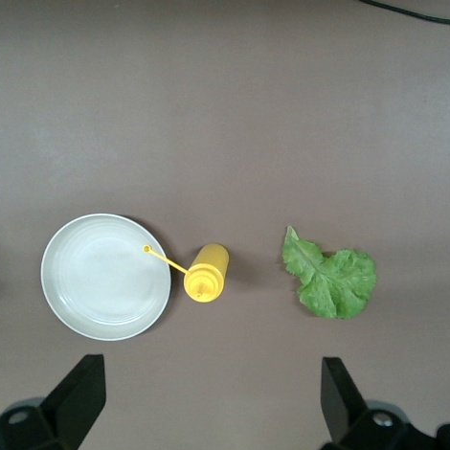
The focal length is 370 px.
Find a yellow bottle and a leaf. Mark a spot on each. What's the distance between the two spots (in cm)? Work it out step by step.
Yellow bottle: pixel (205, 277), depth ≈ 42.7 cm
Leaf: pixel (339, 281), depth ≈ 56.5 cm
Gap in the image plane ≈ 19.3 cm
Depth gap = 56.5 − 42.7 = 13.8 cm
Total distance = √(gap in the image plane² + depth gap²) = √(19.3² + 13.8²) = 23.7 cm
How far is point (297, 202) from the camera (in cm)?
56.2
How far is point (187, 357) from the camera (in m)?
0.600
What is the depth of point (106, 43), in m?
0.532
